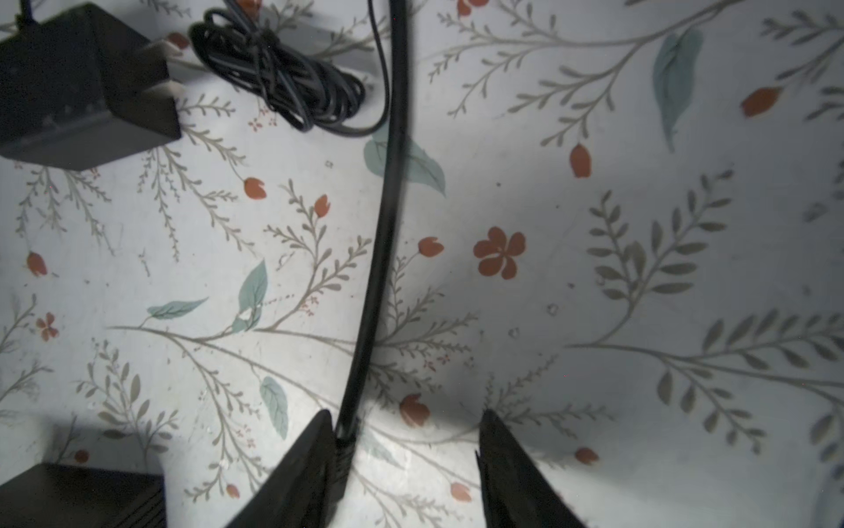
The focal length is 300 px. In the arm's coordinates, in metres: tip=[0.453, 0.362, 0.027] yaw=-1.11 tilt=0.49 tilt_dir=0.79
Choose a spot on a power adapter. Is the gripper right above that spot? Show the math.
Power adapter: pixel (86, 112)
Where the gripper would land: (409, 406)
Error right in the picture ≈ -0.097 m
Error up in the picture ≈ 0.093 m
Picture right, in the arm's axes = (cos(yaw), sin(yaw)) = (cos(-1.11), sin(-1.11)) = (0.445, -0.896)
Picture up, in the arm's axes = (-sin(yaw), cos(yaw)) = (0.896, 0.445)
Move = error right × picture right + error up × picture up = -0.097 × (0.445, -0.896) + 0.093 × (0.896, 0.445) = (0.040, 0.128) m
Goal = tip + move = (0.453, 0.362) + (0.040, 0.128) = (0.493, 0.490) m
Distance to move = √(0.040² + 0.128²) = 0.134 m
Lined up (within 0.02 m)? 0.134 ≥ 0.02, so no
